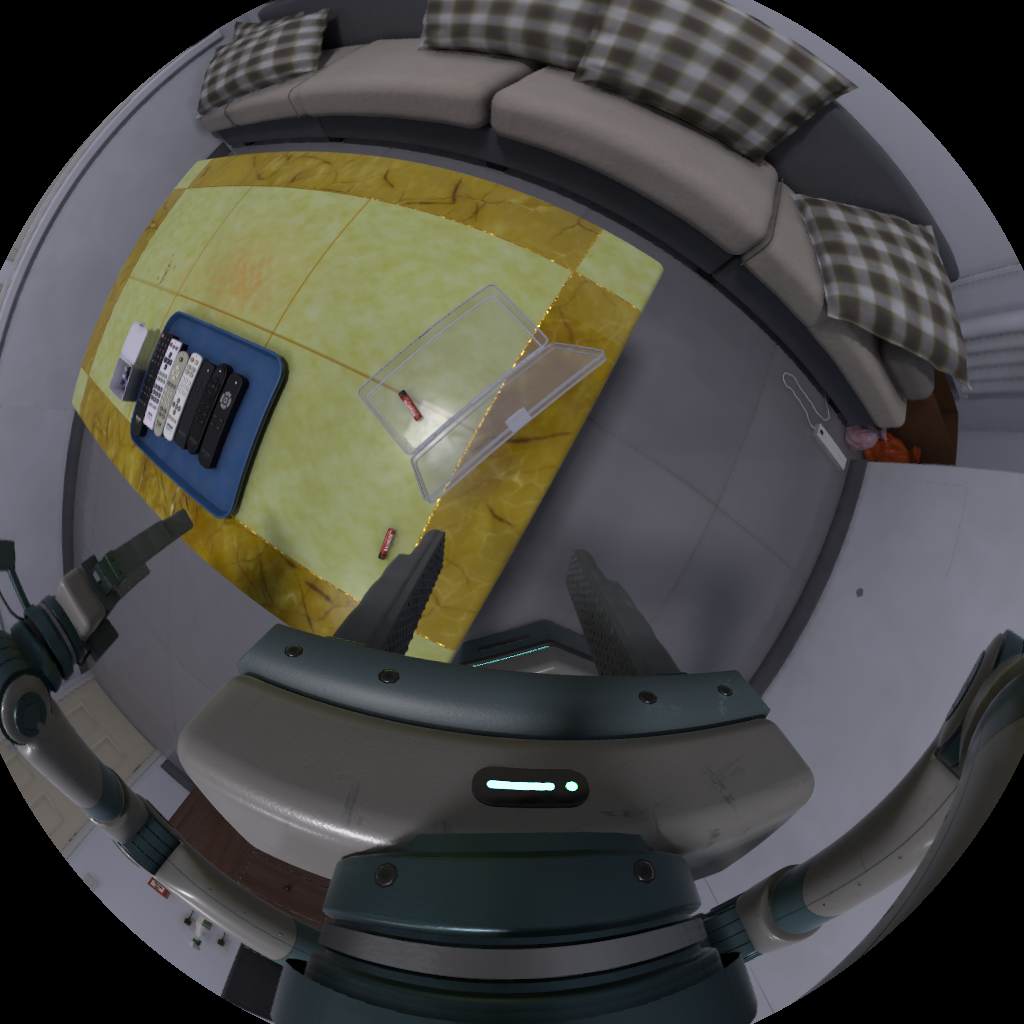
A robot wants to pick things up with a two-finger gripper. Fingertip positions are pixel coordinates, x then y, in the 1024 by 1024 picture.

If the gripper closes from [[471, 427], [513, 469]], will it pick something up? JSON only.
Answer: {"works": false, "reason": "misses"}

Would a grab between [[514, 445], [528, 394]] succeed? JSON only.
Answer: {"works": true}

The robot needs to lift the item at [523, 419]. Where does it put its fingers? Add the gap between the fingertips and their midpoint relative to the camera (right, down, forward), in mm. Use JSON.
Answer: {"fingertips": [[514, 403], [537, 430]], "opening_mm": 35, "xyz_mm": [13, -91, 318]}

